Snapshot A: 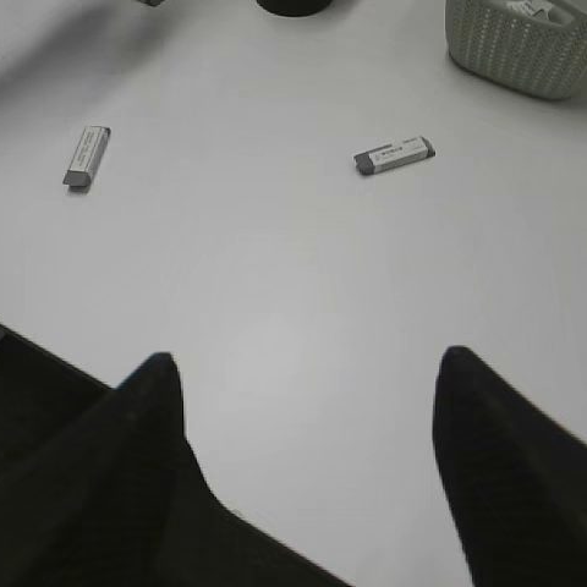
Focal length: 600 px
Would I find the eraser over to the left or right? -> right
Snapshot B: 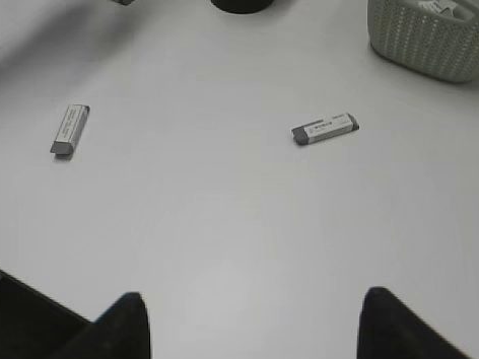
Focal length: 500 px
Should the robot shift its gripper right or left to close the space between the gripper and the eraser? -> right
